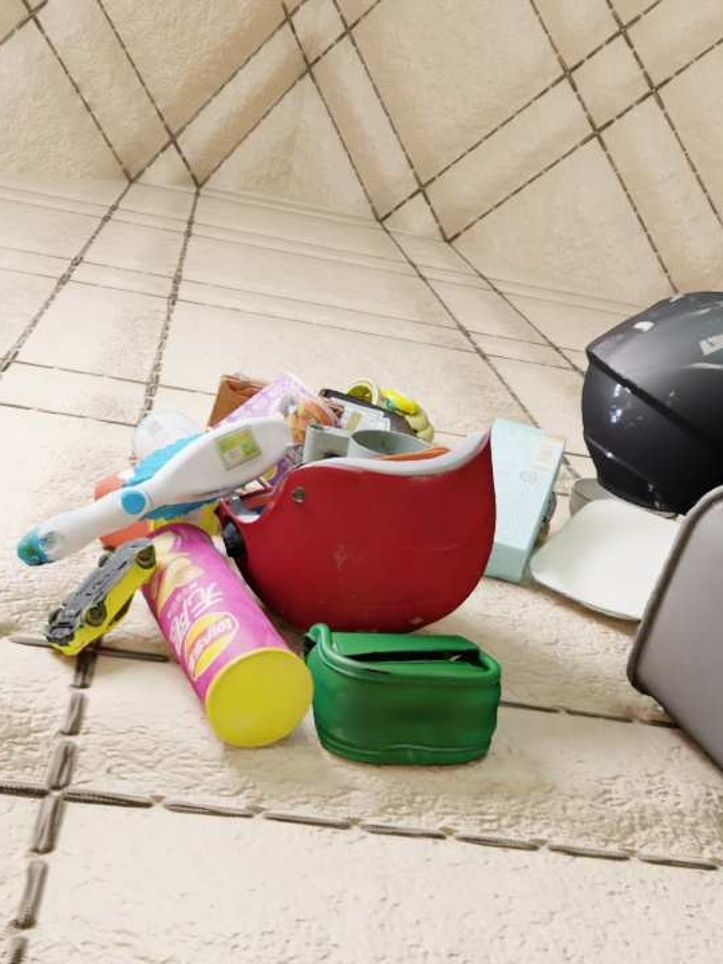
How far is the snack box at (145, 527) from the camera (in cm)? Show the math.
Endpoints: (100, 539), (219, 522)
Real size ≈ 10.2 cm
Apparent size = √((219 − 100)² + (539 − 522)²) = 120 px
Focal length ≈ 1230 px
Distance = focal length × real size ÷ apparent size = 1230 × 10.2 ÷ 120 = 104.5 cm
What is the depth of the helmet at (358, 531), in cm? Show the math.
Endpoints: (226, 553), (496, 506)
Real size ≈ 21.4 cm
Apparent size = √((496 − 226)² + (553 − 506)²) = 274 px
Distance = focal length × real size ÷ apparent size = 1230 × 21.4 ÷ 274 = 96.1 cm
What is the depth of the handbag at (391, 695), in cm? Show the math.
Endpoints: (313, 695), (500, 695)
Real size ≈ 13.0 cm
Apparent size = 500 − 313 = 187 px
Distance = focal length × real size ÷ apparent size = 1230 × 13.0 ÷ 187 = 85.5 cm
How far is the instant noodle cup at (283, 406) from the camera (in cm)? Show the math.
Endpoints: (258, 481), (336, 413)
Real size ≈ 10.0 cm
Apparent size = √((336 − 258)² + (481 − 413)²) = 103 px
Distance = focal length × real size ÷ apparent size = 1230 × 10.0 ÷ 103 = 119.4 cm
